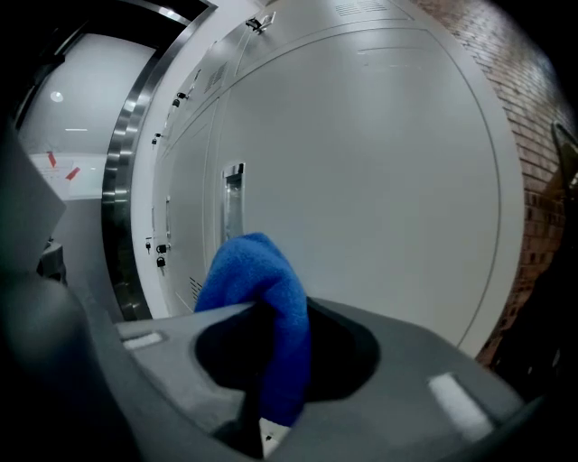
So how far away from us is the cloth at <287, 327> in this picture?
Approx. 7.8 cm.
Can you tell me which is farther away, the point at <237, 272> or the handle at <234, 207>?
The handle at <234, 207>.
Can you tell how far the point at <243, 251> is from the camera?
Approx. 9.4 cm.
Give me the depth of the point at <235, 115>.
Approx. 13.5 cm.
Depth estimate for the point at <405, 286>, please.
Approx. 6.7 cm.
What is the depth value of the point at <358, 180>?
Approx. 7.8 cm.
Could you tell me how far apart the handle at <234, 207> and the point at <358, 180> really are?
Approx. 11.9 cm.
